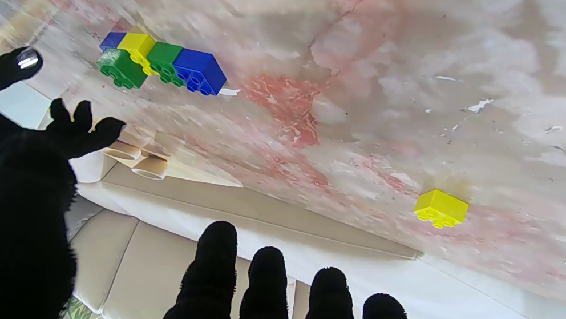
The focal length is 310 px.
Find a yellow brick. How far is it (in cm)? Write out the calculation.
Location: (138, 43)
Opposite edges: (134, 62), (154, 41)
Size in the image = sqrt((154 - 134)^2 + (62 - 41)^2) = 29 px
True size ≈ 2.6 cm
Depth = focal length * true size / size in the image = 310 * 2.6 / 29 = 27.8 cm
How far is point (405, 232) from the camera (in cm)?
43.2
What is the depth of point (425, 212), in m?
0.288
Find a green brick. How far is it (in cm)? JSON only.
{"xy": [164, 52], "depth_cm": 26.5}
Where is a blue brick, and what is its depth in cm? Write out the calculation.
Location: (197, 66)
Opposite edges: (173, 64), (225, 80)
Size in the image = sqrt((225 - 173)^2 + (80 - 64)^2) = 54 px
True size ≈ 4.5 cm
Depth = focal length * true size / size in the image = 310 * 4.5 / 54 = 25.8 cm
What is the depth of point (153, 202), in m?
0.742
